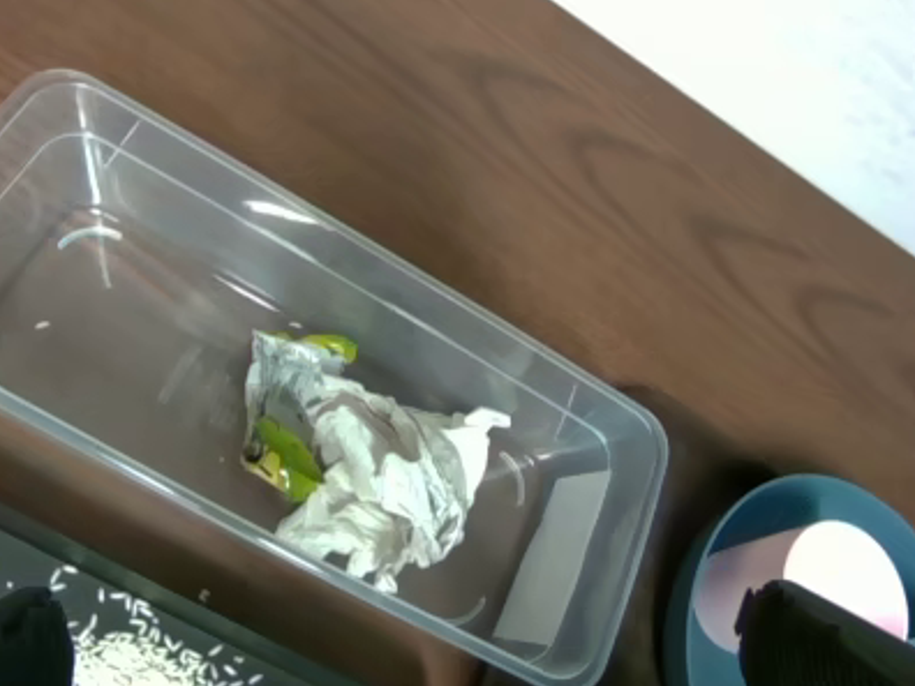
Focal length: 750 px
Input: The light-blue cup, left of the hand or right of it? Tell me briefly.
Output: Easy: right.
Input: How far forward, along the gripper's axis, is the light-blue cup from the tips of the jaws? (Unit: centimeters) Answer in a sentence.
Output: It's 29.1 centimetres.
